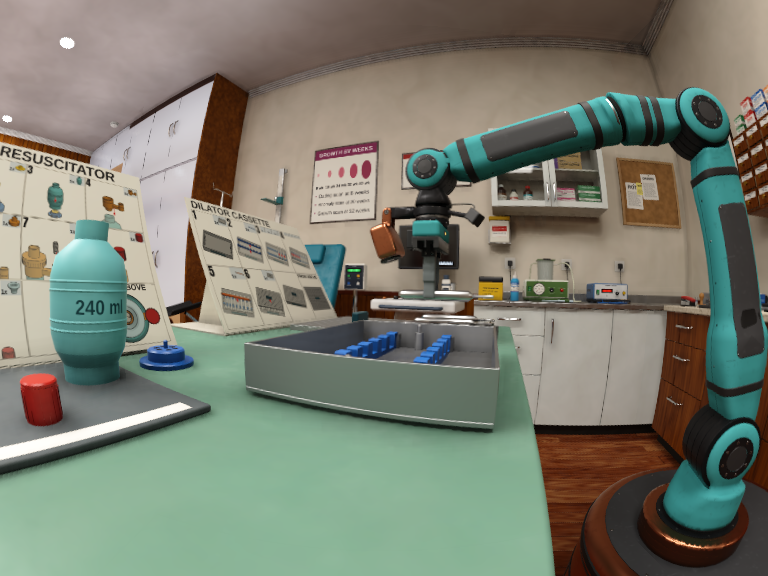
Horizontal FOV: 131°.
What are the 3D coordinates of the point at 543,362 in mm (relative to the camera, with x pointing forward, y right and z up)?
(1824, 957, -447)

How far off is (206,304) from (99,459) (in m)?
0.605

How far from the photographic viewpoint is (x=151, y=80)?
2668 millimetres

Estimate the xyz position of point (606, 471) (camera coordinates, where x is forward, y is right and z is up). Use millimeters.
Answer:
(1284, 1150, -948)

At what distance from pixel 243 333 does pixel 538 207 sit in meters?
2.103

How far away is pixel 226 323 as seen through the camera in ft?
1.777

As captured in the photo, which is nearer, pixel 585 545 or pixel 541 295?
pixel 585 545

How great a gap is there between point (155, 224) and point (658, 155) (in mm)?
4885

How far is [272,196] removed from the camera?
315.0cm

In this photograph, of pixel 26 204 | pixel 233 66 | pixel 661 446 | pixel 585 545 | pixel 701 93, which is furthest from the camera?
pixel 233 66

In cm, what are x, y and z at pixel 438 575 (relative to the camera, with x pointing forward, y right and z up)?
(7.7, 1.7, -9.0)

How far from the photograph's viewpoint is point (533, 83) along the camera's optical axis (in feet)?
7.540

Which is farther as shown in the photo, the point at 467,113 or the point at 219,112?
the point at 219,112

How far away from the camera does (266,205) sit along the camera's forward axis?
317.3 centimetres

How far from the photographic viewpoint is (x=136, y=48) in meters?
2.065

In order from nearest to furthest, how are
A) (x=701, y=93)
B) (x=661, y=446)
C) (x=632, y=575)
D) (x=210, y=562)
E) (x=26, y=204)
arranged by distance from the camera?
(x=210, y=562)
(x=26, y=204)
(x=632, y=575)
(x=701, y=93)
(x=661, y=446)

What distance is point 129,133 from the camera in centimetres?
347.8

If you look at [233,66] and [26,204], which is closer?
[26,204]

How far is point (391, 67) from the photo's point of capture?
273.9 cm

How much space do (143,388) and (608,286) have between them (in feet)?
7.694

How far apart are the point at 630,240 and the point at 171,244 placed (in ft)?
13.516

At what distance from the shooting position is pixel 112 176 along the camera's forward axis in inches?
15.16

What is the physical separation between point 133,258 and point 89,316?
24.4 cm
